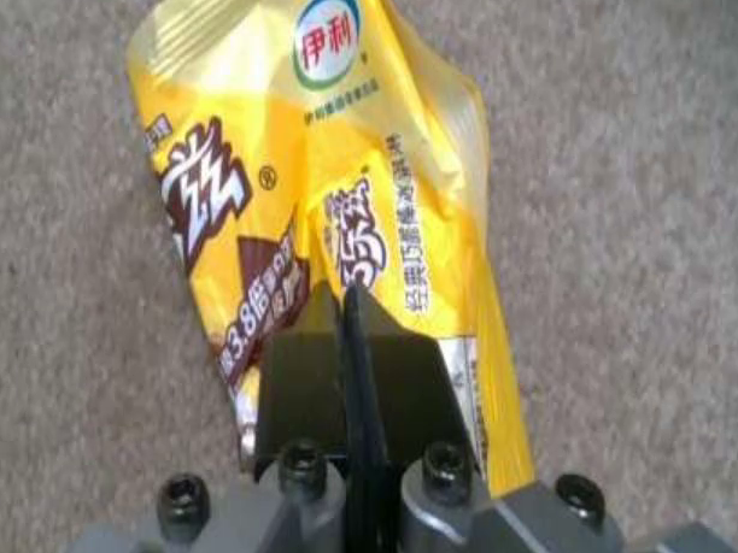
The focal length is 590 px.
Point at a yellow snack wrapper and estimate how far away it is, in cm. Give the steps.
Position in the image: (317, 145)
Endpoints: (182, 262), (487, 167)
Apparent span = sqrt((487 - 182)^2 + (262 - 167)^2) = 319 px
True span ≈ 8.1 cm
Depth = focal length * true span / apparent span = 590 * 8.1 / 319 = 15.0 cm
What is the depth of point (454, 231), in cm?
14.8
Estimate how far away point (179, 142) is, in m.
0.154
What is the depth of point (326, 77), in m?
0.153
